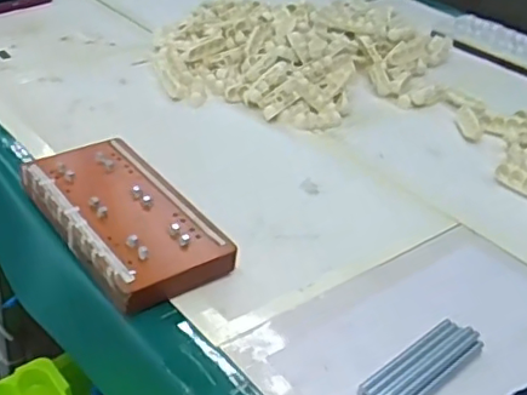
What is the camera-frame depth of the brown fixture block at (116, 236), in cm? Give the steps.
Edge pixels: (66, 150), (187, 293)
True span parallel to the image plane ≈ 17.9 cm
Span in pixels = √((187 - 66)² + (293 - 150)²) = 187 px
Focal length ≈ 680 px
Depth = focal length · true span / span in pixels = 680 · 17.9 / 187 = 65.1 cm
